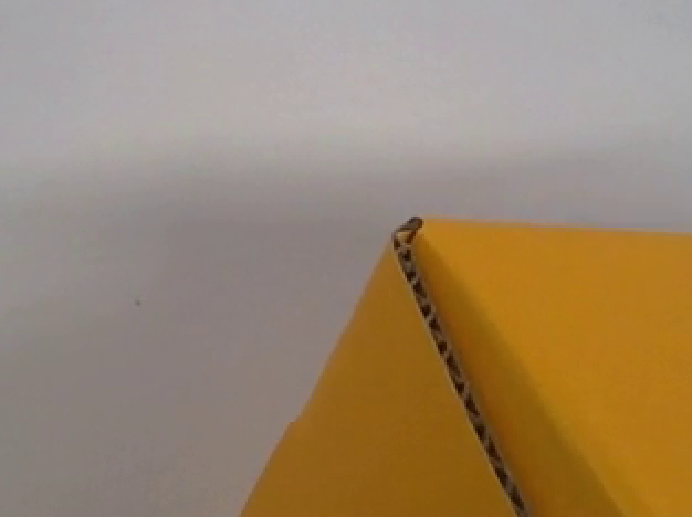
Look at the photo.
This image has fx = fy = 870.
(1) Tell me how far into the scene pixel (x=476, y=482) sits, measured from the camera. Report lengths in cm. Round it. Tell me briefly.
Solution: The range from the camera to pixel (x=476, y=482) is 8 centimetres.
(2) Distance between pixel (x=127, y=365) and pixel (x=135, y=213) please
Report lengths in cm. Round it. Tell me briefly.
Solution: Pixel (x=127, y=365) and pixel (x=135, y=213) sit about 4 centimetres from each other.
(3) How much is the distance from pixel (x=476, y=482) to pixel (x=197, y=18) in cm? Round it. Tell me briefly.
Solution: Pixel (x=476, y=482) and pixel (x=197, y=18) are 18 centimetres apart.
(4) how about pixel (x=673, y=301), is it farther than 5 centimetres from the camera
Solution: yes
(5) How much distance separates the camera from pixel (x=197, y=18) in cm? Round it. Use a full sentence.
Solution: The estimated depth of pixel (x=197, y=18) from the camera is 23 centimetres.
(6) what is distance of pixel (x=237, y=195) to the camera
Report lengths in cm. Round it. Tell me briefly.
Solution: Measured from the camera, pixel (x=237, y=195) is 21 centimetres away.
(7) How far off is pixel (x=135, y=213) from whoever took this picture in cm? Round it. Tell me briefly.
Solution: The scene depth at pixel (x=135, y=213) is 20 centimetres.
